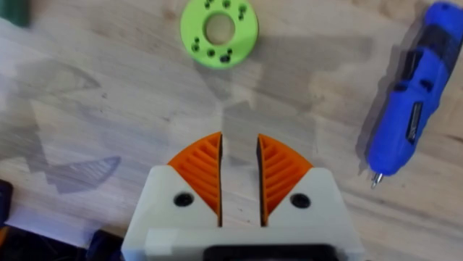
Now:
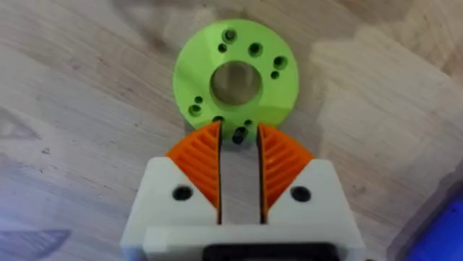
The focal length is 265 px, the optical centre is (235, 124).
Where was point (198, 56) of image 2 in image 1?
[194, 13]
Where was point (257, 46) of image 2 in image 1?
[228, 2]
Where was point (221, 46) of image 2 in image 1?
[206, 3]
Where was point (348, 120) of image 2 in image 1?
[299, 48]
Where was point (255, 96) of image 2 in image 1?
[232, 36]
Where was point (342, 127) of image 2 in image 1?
[296, 53]
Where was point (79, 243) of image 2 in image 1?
[127, 166]
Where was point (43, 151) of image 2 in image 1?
[102, 96]
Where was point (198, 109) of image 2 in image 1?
[197, 47]
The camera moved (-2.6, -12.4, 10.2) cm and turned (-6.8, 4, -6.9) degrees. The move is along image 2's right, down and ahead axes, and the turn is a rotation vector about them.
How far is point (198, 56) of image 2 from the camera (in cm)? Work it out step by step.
In image 1: (194, 13)
Lens distortion: small
Without the rotation = (194, 13) rotated by (6.8, -4, 6.9) degrees = (188, -33)
Parallax in y = -33 - 56 = -89 px
Pixels from centre = -33 - 124 = -157 px
Depth = (focal length × move down - pixels from centre × move ahead) / parallax = (265 × (-12.4) - (-157) × 10.2) / (-89) = (-3286 - (-1601.4)) / (-89) = -1684.6 / (-89) = 18.9 cm
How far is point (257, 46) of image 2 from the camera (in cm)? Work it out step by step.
In image 1: (228, 2)
Lens distortion: small
Without the rotation = (228, 2) rotated by (6.8, -4, 6.9) degrees = (226, -40)
Parallax in y = -40 - 46 = -86 px
Pixels from centre = -40 - 124 = -164 px
Depth = (focal length × move down - pixels from centre × move ahead) / parallax = (265 × (-12.4) - (-164) × 10.2) / (-86) = (-3286 - (-1672.8)) / (-86) = -1613.2 / (-86) = 18.8 cm
